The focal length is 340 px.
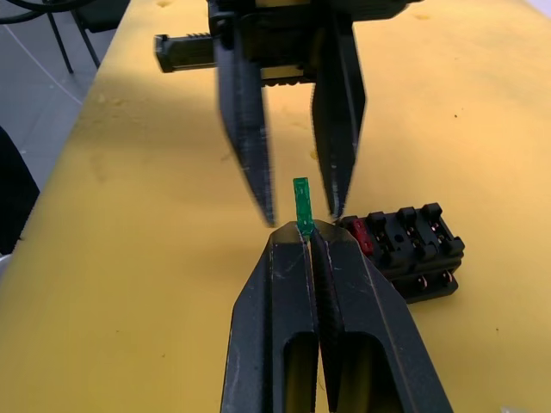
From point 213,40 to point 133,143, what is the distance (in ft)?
0.482

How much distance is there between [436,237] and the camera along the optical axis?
17.5 cm

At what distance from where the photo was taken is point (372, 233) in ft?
0.576

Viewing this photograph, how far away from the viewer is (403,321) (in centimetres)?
6.4

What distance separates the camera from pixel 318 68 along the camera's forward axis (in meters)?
0.129

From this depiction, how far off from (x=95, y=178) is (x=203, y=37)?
138 mm

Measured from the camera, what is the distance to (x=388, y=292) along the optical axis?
69 millimetres

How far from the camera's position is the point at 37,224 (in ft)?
0.653

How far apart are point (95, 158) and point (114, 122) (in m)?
0.040

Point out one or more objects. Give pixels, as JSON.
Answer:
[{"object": "red fuse", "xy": [362, 237]}]

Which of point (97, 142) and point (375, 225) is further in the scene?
point (97, 142)

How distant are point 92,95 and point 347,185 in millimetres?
259

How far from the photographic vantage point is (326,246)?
78 mm

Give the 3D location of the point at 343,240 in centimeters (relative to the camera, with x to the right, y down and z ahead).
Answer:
(1.6, 0.8, 8.0)

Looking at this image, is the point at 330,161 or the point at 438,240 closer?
the point at 330,161

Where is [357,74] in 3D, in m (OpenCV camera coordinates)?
(0.030, -0.049, 0.125)

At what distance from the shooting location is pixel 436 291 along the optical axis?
17.7 cm

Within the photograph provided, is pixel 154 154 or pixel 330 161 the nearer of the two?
pixel 330 161
